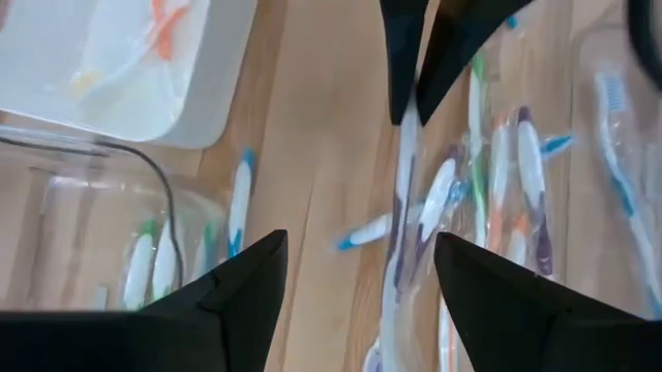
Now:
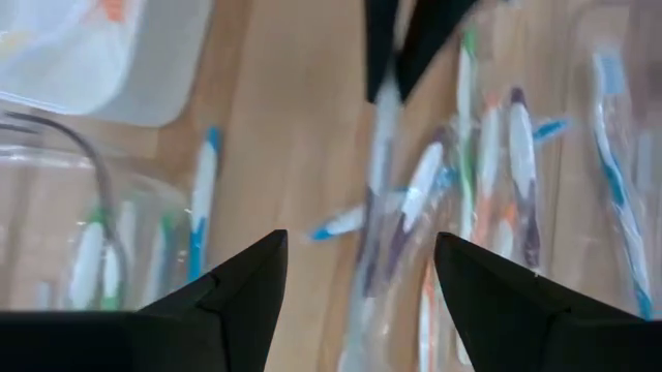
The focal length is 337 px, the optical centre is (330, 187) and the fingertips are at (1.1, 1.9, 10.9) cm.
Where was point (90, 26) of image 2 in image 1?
[146, 66]
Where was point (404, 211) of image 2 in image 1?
[422, 222]
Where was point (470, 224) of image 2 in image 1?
[483, 233]
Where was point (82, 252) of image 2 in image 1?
[134, 261]
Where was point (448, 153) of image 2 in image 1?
[461, 168]
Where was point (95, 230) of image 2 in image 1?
[146, 241]
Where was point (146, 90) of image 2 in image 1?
[196, 118]
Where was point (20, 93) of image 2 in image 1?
[93, 124]
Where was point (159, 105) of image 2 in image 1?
[204, 131]
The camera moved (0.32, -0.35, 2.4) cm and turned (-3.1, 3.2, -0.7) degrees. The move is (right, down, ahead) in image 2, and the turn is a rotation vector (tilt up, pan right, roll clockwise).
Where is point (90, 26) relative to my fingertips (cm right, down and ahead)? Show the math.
Match in image 1: (146, 66)
Lens distortion: small
Without the rotation = (146, 66) rotated by (3.1, -3.2, 0.7) degrees = (118, 38)
Disparity in x = 118 - 90 = 28 px
Pixels from centre = 118 - 330 = -212 px
Depth = (focal length * move right - pixels from centre * move ahead) / disparity = (337 * 0.32 - (-212) * 2.4) / 28 = (107.84 - (-508.8)) / 28 = 616.64 / 28 = 22.0 cm
Right of the camera ≈ -15.8 cm
Down from the camera ≈ -10.6 cm
Offset = (right, down, depth) - fingertips = (-15.8, -10.6, 22.0) - (1.1, 1.9, 10.9) = (-16.9, -12.5, 11.1) cm
Is that point where the fingertips would close? no
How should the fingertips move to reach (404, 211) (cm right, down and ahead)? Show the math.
Match in image 1: (422, 222)
Lens distortion: small
Without the rotation = (422, 222) rotated by (3.1, -3.2, 0.7) degrees = (401, 204)
Disparity in y = 204 - 211 = -7 px, too small to triangulate
Depth by eye ≈ 22.1 cm
Right of the camera = (x - centre x) * depth / focal length = (404 - 330) * 22.1 / 337 = 4.9 cm
Down from the camera = (y - centre y) * depth / focal length = (211 - 187) * 22.1 / 337 = 1.6 cm
Offset = (right, down, depth) - fingertips = (4.9, 1.6, 22.1) - (1.1, 1.9, 10.9) = (3.8, -0.3, 11.2) cm
Is that point where the fingertips would close? no
